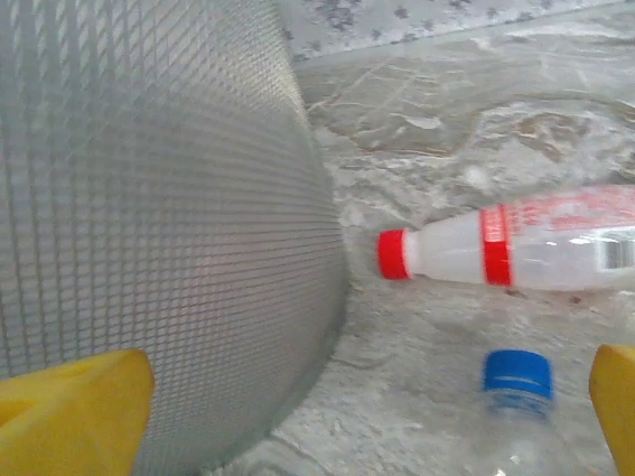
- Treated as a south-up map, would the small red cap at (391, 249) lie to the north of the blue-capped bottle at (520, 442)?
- No.
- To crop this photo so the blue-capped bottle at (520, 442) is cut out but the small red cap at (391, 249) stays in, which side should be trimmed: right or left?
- Right.
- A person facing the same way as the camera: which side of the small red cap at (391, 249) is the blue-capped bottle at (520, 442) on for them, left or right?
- Right.
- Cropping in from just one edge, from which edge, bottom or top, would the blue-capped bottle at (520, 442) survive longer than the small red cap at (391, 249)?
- Top.
